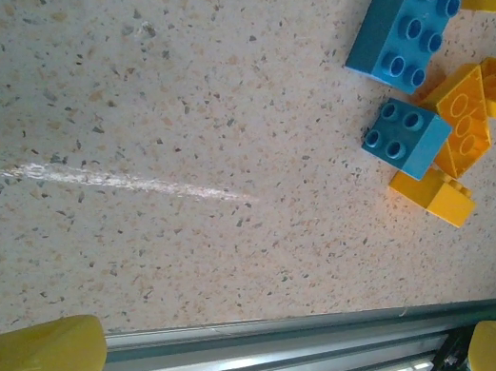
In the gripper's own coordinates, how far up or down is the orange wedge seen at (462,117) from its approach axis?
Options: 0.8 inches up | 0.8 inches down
0.8 inches up
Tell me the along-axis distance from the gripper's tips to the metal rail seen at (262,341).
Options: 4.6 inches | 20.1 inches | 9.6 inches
4.6 inches
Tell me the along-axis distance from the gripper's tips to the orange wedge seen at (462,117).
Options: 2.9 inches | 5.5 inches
5.5 inches
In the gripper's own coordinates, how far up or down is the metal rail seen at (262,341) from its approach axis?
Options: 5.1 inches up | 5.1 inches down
5.1 inches down
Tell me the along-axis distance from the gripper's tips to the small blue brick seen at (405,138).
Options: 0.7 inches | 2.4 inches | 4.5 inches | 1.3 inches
4.5 inches
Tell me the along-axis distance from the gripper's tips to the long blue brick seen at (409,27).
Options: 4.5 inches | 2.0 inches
4.5 inches
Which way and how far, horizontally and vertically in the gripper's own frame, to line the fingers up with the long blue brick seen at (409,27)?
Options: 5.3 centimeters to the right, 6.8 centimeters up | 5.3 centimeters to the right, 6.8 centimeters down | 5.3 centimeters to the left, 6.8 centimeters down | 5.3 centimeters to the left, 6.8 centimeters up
5.3 centimeters to the right, 6.8 centimeters up
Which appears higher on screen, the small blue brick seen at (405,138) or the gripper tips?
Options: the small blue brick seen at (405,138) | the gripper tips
the small blue brick seen at (405,138)
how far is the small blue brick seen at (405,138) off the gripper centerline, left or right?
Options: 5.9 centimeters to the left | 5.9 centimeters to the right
5.9 centimeters to the right
